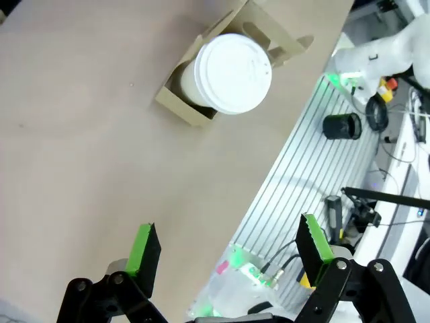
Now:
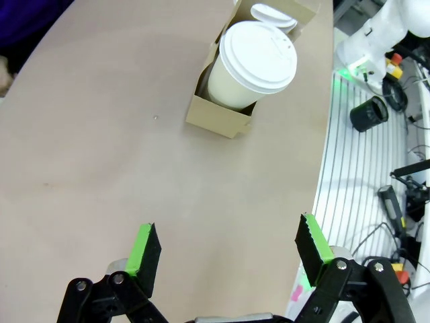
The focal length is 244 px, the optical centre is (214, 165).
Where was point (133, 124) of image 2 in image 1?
[108, 88]
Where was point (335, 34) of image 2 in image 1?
[340, 40]
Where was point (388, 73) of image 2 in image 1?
[377, 93]
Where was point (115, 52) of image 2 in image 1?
[109, 10]
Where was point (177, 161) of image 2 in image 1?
[140, 133]
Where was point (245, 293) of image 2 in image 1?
[172, 260]
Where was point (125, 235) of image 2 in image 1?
[81, 189]
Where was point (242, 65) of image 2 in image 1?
[211, 83]
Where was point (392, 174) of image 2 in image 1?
[343, 190]
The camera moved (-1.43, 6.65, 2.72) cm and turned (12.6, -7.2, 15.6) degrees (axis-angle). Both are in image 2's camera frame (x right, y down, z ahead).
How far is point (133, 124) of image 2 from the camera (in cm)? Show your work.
Match in image 1: (108, 88)
Lens distortion: too large to triangulate
Depth ≈ 36.8 cm
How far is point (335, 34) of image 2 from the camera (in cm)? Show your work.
Match in image 1: (340, 40)
Lens distortion: too large to triangulate
Depth ≈ 73.5 cm
